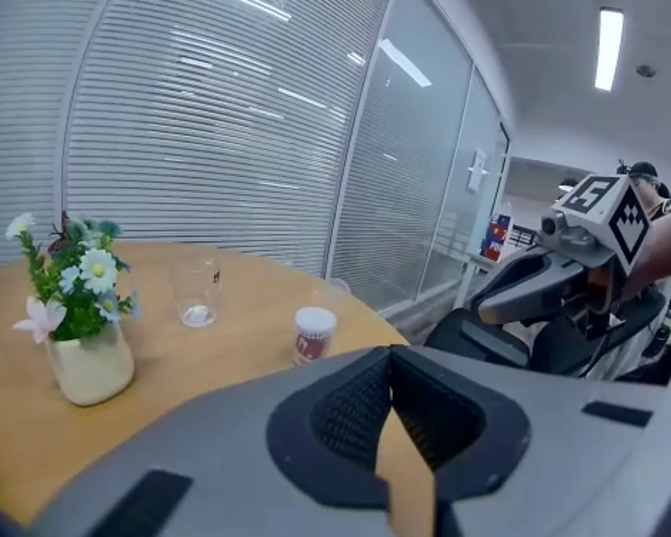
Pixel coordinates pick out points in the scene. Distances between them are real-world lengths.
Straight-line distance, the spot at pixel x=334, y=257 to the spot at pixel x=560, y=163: 3.770 m.
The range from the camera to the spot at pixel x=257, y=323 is 0.377 m.
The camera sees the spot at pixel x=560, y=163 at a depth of 1.904 m.
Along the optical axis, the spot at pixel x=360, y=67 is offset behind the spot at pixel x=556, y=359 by 0.225 m.
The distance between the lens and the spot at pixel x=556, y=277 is 0.123 m.
